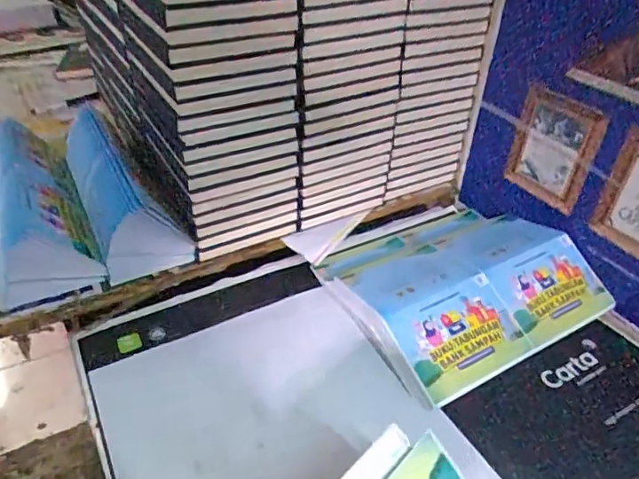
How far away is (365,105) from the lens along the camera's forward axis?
71.2cm

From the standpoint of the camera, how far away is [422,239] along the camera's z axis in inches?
30.93

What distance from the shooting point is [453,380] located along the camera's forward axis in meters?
0.571

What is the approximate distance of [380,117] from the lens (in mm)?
737

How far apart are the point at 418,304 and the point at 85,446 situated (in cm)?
118.5

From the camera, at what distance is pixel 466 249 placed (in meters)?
0.720

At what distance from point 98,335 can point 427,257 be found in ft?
1.444

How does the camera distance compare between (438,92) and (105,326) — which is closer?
(105,326)

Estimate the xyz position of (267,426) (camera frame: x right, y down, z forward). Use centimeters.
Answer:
(-5.6, 20.3, 55.0)

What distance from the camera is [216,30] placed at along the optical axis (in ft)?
1.791

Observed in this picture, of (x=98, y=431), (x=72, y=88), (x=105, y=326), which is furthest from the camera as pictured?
(x=72, y=88)

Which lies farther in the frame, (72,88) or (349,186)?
(72,88)

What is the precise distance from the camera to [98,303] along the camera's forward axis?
633mm

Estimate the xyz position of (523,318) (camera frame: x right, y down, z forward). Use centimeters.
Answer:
(25.7, 9.9, 64.1)

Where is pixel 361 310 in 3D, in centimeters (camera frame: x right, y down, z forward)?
(5.1, 8.5, 61.2)

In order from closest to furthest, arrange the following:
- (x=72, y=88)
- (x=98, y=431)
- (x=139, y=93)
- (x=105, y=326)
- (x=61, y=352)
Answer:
(x=98, y=431)
(x=105, y=326)
(x=139, y=93)
(x=72, y=88)
(x=61, y=352)

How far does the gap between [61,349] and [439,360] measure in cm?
140.5

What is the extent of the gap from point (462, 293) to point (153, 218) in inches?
15.51

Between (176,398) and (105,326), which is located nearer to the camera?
(176,398)

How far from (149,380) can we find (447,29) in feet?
2.075

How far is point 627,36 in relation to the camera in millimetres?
613

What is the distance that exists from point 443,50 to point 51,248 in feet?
1.987

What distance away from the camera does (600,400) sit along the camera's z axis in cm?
58.6
